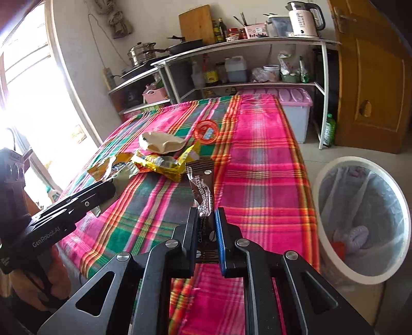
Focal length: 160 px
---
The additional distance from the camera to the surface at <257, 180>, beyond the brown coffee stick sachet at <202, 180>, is 6.1 cm.
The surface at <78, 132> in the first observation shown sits 262.9 cm from the camera.
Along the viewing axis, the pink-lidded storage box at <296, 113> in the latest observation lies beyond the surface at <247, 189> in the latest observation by 62.0 cm.
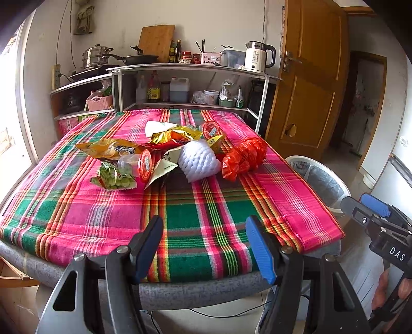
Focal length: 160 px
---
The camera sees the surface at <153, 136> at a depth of 28.5 cm.
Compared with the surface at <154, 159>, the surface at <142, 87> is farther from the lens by 81.4 cm.
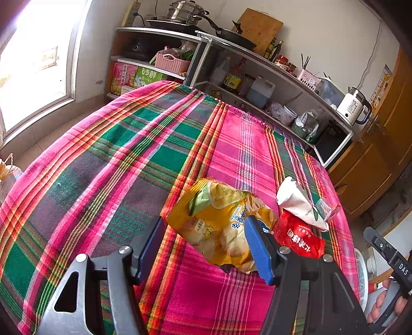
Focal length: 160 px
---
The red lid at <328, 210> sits 20.9 cm from the camera.
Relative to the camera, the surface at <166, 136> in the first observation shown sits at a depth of 31.3 cm.
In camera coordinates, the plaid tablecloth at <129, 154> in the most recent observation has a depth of 16.5 cm.
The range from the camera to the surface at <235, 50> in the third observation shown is 67.8 cm.
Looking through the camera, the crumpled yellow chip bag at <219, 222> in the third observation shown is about 13.3 cm away.
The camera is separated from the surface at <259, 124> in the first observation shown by 30.0 cm.
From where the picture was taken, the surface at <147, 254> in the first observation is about 7.1 cm away.
